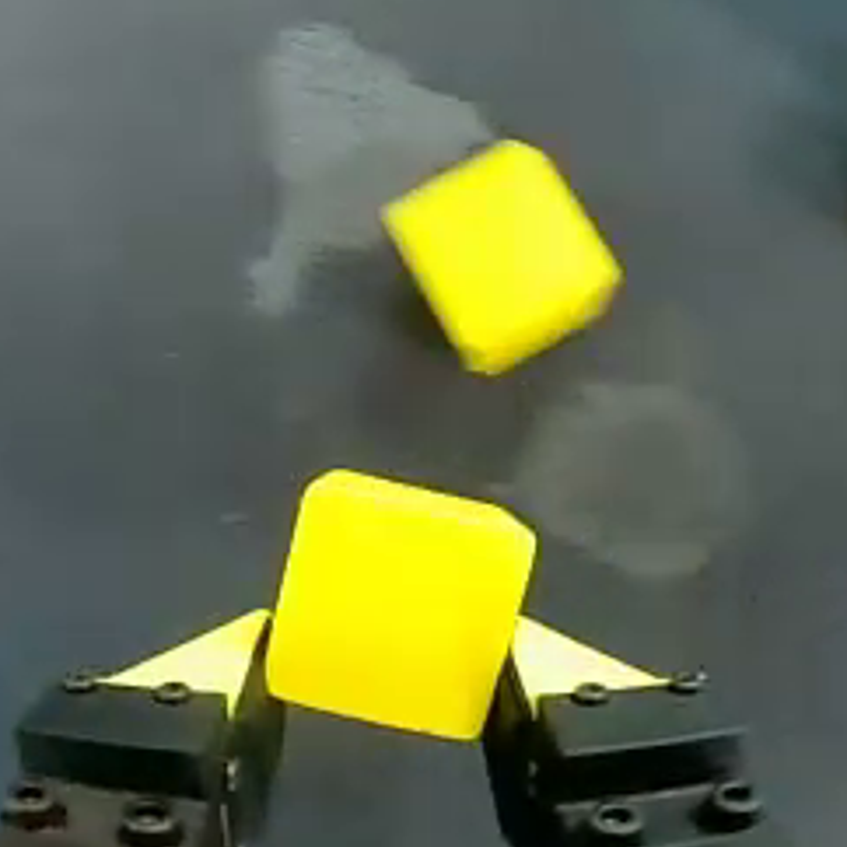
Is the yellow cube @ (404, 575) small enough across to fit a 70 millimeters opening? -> yes
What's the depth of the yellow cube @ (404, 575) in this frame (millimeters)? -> Roughly 95 millimeters.
